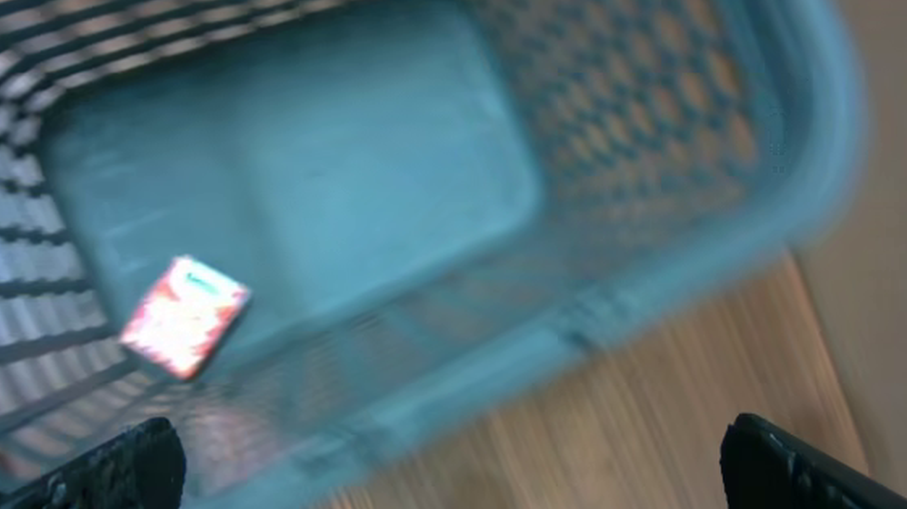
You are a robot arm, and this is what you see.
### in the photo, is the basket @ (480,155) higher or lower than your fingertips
The basket @ (480,155) is higher in the photo.

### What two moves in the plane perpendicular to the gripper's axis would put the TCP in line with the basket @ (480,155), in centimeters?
Go 2.1 centimeters right and 4.5 centimeters down.

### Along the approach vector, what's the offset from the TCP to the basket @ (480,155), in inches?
14.6 inches.

